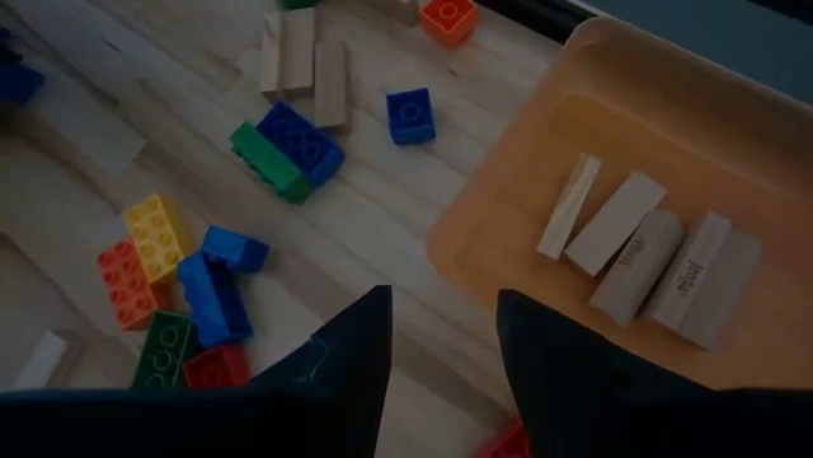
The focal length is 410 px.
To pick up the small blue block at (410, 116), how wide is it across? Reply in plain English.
Roughly 3.2 centimeters.

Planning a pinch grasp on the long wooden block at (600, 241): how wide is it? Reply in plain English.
Somewhere near 2.4 centimeters.

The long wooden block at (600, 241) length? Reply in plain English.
7.5 centimeters or so.

